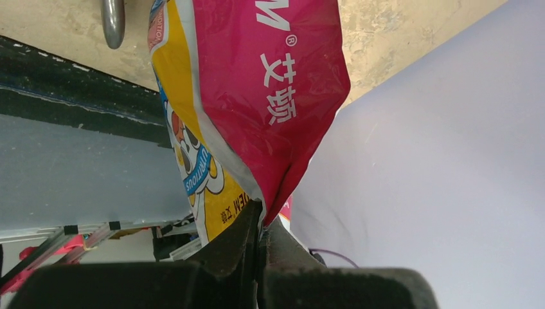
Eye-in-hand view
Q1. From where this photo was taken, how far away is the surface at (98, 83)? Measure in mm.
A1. 358

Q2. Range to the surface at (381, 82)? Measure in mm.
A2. 712

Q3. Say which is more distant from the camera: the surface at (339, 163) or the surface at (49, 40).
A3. surface at (339, 163)

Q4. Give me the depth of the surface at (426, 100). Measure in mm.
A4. 678

